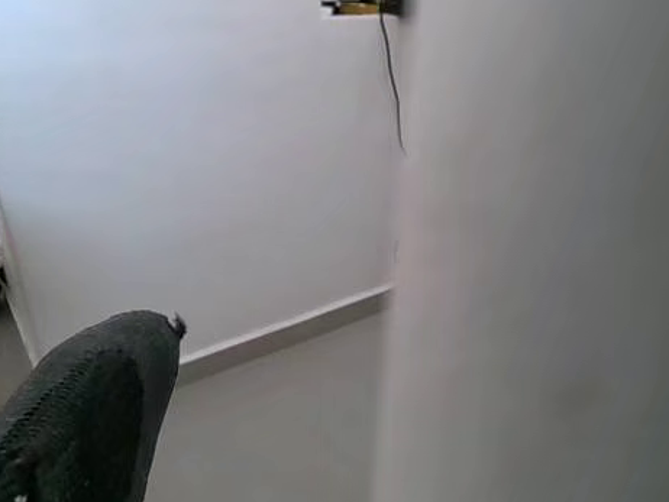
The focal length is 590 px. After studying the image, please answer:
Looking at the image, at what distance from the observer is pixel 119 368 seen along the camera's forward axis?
8.1 centimetres

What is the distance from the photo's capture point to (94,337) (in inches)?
3.24

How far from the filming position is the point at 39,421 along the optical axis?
0.226 ft

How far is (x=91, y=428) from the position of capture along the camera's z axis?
73 mm

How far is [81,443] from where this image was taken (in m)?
0.071

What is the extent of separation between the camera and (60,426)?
0.228ft

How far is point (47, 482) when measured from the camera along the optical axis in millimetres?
66

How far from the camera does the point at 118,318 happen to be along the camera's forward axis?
0.098m
